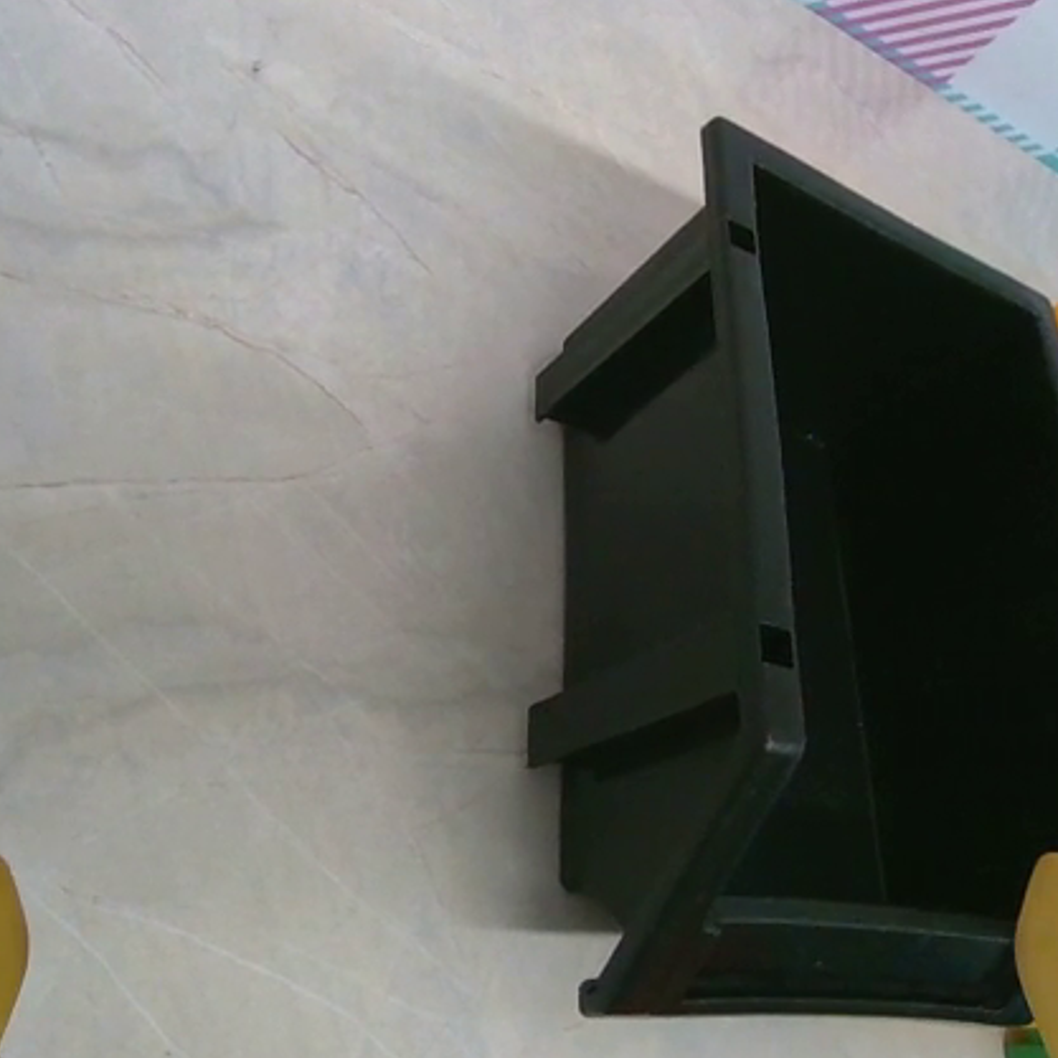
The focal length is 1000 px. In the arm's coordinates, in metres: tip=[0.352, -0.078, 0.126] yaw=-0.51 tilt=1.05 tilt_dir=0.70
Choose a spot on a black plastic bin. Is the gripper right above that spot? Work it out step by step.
Black plastic bin: at (863, 688)
Where the gripper would land: (200, 988)
Offset right in the picture: about 0.170 m
Offset up in the picture: about 0.080 m
Picture right, in the arm's axes = (cos(yaw), sin(yaw)) = (cos(-0.51), sin(-0.51)) = (0.873, -0.488)
Picture up, in the arm's axes = (-sin(yaw), cos(yaw)) = (0.488, 0.873)
Move = offset right * picture right + offset up * picture up = 0.170 * (0.873, -0.488) + 0.080 * (0.488, 0.873) = (0.187, -0.013) m
New position = tip + move = (0.352, -0.078) + (0.187, -0.013) = (0.539, -0.091) m
Length of the move = sqrt(0.187^2 + (-0.013)^2) = 0.187 m
Lined up (within 0.02 m)? 0.187 >= 0.02, so no
